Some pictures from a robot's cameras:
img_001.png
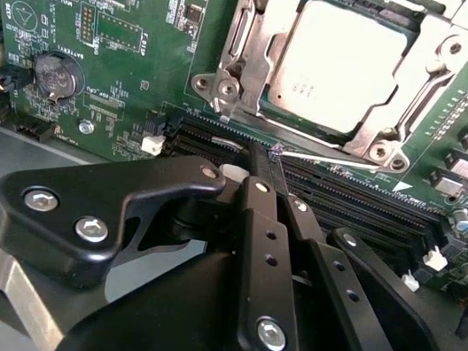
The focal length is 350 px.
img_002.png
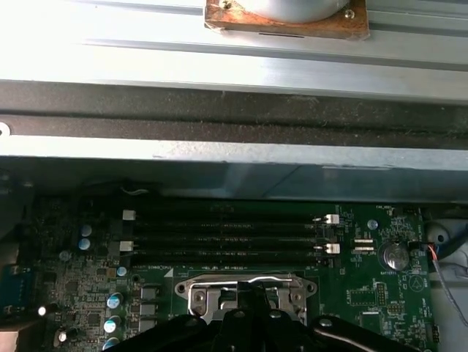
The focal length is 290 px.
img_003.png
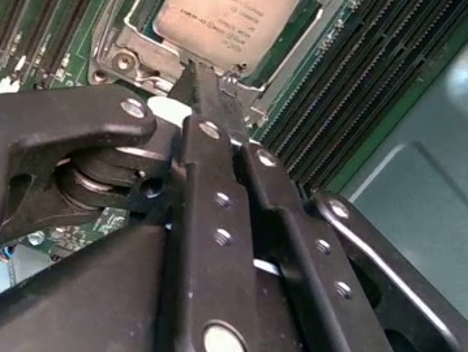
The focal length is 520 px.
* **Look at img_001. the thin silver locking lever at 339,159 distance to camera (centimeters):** 16
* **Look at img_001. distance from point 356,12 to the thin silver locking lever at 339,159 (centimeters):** 6
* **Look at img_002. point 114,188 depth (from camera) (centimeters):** 19
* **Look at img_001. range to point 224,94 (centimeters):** 15
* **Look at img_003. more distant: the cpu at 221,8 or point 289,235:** cpu at 221,8
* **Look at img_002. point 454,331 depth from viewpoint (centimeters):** 23
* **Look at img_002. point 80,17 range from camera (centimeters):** 26
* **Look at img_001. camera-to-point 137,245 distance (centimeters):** 10
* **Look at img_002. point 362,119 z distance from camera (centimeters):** 8
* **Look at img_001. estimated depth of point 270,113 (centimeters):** 15
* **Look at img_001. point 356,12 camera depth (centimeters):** 12
